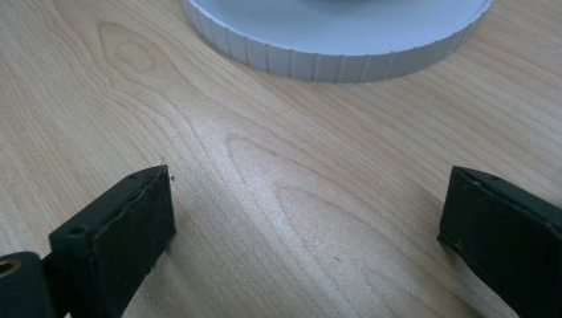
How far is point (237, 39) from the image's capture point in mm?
123

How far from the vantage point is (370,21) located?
0.126 m

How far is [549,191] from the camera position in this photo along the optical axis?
0.103 m

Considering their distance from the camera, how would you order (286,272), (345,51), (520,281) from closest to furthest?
(520,281) → (286,272) → (345,51)

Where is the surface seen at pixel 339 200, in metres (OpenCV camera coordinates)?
(0.021, 0.015, 0.102)

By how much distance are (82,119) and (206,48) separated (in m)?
0.062

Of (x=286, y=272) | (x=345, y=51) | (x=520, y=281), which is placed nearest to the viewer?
(x=520, y=281)

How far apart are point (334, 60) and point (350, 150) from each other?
3.7cm

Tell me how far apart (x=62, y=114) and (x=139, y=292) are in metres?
0.082

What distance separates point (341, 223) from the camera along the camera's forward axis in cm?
9.8

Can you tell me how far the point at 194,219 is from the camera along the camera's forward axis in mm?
99

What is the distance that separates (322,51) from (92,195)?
10.3cm

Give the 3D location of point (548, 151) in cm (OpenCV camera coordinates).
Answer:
(10.3, -0.3, 11.0)

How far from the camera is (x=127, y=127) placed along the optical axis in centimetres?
11.6

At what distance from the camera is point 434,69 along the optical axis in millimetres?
130

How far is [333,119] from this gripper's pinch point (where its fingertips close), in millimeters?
26

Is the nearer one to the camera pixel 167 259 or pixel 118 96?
pixel 167 259

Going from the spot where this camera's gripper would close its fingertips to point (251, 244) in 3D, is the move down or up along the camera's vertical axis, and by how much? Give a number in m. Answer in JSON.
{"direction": "down", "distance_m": 0.022}

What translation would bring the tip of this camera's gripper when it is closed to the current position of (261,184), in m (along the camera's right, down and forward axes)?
(-0.016, 0.003, -0.007)

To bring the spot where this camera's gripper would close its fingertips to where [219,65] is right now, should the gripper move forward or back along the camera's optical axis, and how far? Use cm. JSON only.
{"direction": "forward", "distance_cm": 1.9}

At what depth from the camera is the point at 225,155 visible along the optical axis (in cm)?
11.0

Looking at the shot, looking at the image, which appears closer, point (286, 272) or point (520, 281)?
point (520, 281)

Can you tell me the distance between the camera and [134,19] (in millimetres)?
147

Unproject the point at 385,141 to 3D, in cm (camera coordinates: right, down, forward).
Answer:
(4.1, -0.7, 11.3)

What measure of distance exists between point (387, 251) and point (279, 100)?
0.235ft

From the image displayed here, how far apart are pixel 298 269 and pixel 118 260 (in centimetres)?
5.2

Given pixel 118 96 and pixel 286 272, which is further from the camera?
pixel 118 96
